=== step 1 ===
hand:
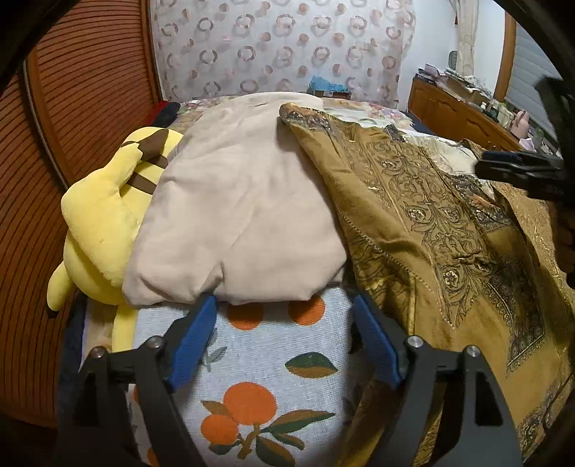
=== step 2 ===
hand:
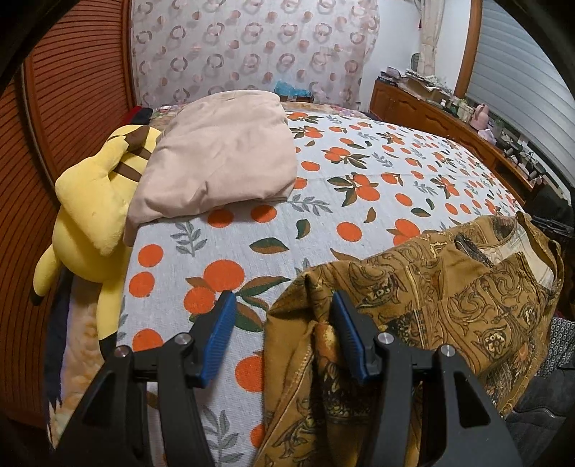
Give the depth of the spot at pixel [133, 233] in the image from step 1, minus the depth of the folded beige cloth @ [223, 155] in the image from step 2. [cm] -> 8.0
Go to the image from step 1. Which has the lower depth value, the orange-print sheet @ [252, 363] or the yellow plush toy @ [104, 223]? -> orange-print sheet
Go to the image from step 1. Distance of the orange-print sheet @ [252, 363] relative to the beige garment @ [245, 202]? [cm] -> 10.1
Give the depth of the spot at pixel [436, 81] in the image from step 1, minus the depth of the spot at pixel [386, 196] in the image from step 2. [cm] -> 101.3
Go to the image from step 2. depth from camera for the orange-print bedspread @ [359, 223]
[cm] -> 18.2
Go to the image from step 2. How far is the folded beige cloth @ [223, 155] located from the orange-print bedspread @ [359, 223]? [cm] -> 14.2
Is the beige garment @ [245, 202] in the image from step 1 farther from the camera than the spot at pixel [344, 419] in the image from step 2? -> yes
